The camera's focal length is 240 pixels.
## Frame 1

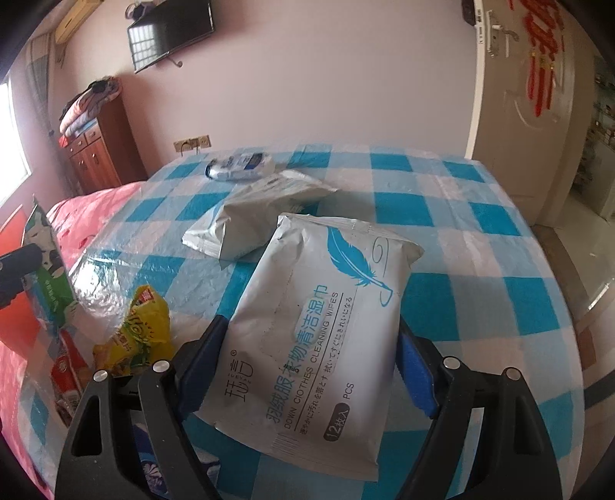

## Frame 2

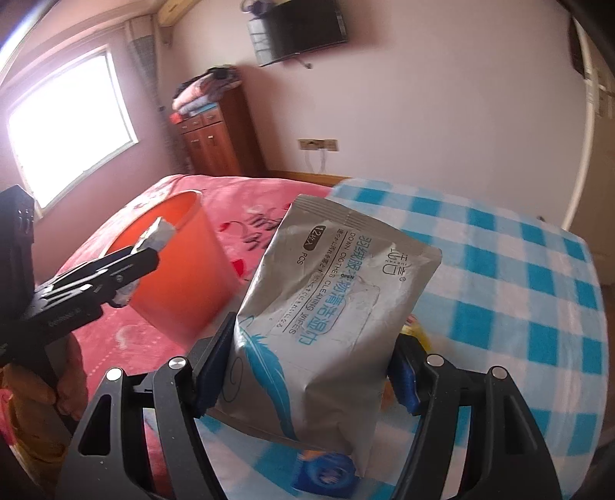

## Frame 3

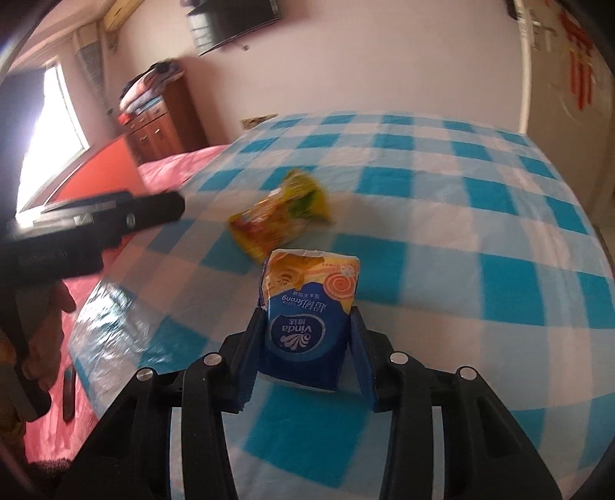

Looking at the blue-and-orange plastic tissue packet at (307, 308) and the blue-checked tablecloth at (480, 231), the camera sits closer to the blue-and-orange plastic tissue packet.
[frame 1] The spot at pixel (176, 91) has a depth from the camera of 112 centimetres.
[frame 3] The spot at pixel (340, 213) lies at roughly 21 centimetres from the camera.
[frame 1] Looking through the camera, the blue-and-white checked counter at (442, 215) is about 21 centimetres away.
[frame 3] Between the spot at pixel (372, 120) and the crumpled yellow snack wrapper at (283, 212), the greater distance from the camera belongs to the spot at pixel (372, 120).
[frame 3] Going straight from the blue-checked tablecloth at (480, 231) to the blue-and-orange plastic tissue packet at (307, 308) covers 16 centimetres.
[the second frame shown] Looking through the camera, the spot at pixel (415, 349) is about 8 centimetres away.
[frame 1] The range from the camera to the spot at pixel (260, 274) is 12 centimetres.
